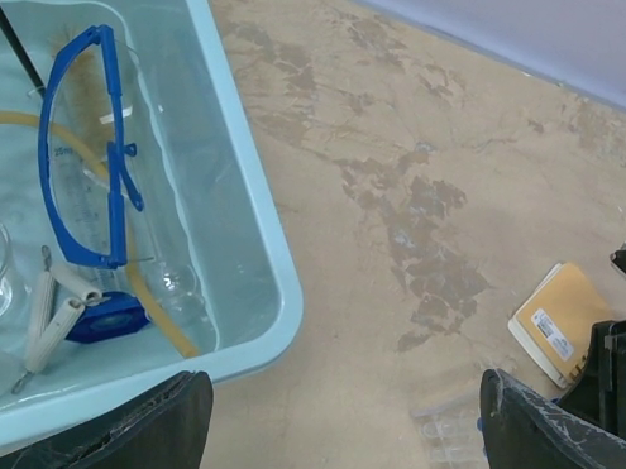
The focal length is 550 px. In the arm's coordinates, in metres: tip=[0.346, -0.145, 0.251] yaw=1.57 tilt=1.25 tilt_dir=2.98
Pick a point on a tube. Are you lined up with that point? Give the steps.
Tube: pixel (0, 118)
Where the gripper would land if lowered straight down: (198, 452)
Error right in the picture ~ -0.140 m
Error up in the picture ~ 0.174 m
Picture right, in the arm's axes = (cos(yaw), sin(yaw)) = (cos(1.57), sin(1.57)) = (0.001, 1.000)
Picture up, in the arm's axes = (-sin(yaw), cos(yaw)) = (-1.000, 0.001)
Move = error right * picture right + error up * picture up = -0.140 * (0.001, 1.000) + 0.174 * (-1.000, 0.001) = (-0.174, -0.140) m
New position = tip + move = (0.346, -0.145) + (-0.174, -0.140) = (0.172, -0.285) m
Distance to move = sqrt((-0.174)**2 + (-0.140)**2) = 0.223 m
Lined up (within 0.02 m)? 0.223 >= 0.02, so no
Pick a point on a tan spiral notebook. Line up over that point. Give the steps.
Tan spiral notebook: pixel (552, 322)
Where the gripper would land if lowered straight down: (198, 452)
Error right in the picture ~ 0.299 m
Error up in the picture ~ 0.126 m
Picture right, in the arm's axes = (cos(yaw), sin(yaw)) = (cos(1.57), sin(1.57)) = (0.001, 1.000)
Picture up, in the arm's axes = (-sin(yaw), cos(yaw)) = (-1.000, 0.001)
Move = error right * picture right + error up * picture up = 0.299 * (0.001, 1.000) + 0.126 * (-1.000, 0.001) = (-0.126, 0.299) m
New position = tip + move = (0.346, -0.145) + (-0.126, 0.299) = (0.220, 0.154) m
Distance to move = sqrt((-0.126)**2 + 0.299**2) = 0.324 m
Already lined up (within 0.02 m)? 0.324 >= 0.02, so no
